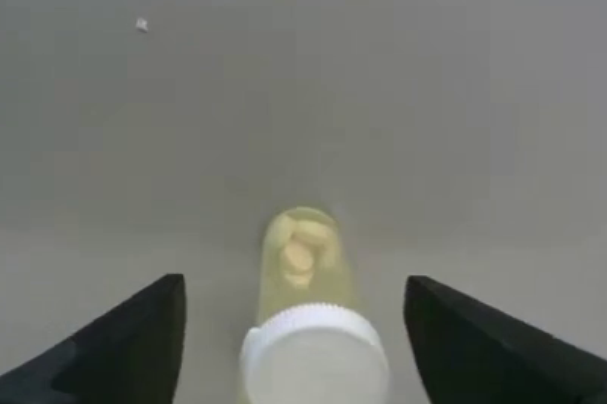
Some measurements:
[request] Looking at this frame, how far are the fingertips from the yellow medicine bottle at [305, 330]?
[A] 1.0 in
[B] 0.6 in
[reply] A
